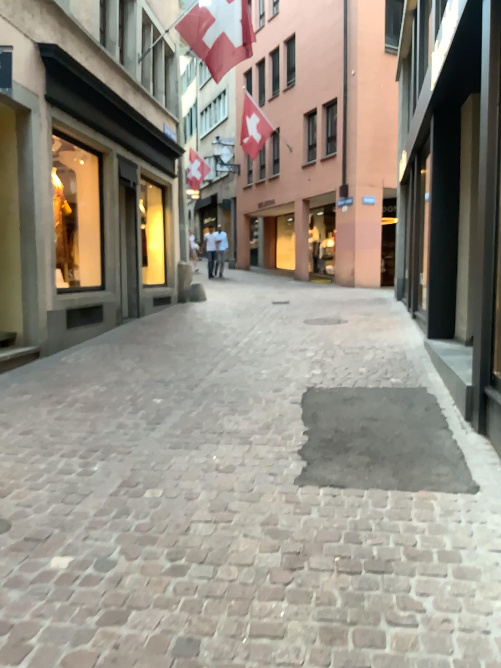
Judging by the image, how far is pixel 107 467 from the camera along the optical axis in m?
3.26

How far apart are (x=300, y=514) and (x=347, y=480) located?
0.45m

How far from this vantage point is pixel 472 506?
2.66m

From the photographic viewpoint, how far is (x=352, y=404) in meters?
4.36

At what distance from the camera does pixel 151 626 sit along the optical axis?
6.22ft

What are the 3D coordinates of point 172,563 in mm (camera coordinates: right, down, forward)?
(-312, 956, 2266)

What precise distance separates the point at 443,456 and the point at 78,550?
2.05m

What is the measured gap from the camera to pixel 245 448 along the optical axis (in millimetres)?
3490

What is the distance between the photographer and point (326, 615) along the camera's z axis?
1924 millimetres

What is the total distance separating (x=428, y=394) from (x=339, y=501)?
2.04 meters

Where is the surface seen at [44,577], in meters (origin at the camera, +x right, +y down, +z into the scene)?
(-0.81, 0.99, 2.22)

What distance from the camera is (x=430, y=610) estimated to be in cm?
193

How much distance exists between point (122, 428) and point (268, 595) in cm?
213

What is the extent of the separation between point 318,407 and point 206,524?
191 centimetres

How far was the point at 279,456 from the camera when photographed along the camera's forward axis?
3354 millimetres

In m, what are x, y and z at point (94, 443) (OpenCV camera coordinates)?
(-1.01, 0.76, 3.63)

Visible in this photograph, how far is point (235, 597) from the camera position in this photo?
2035 mm
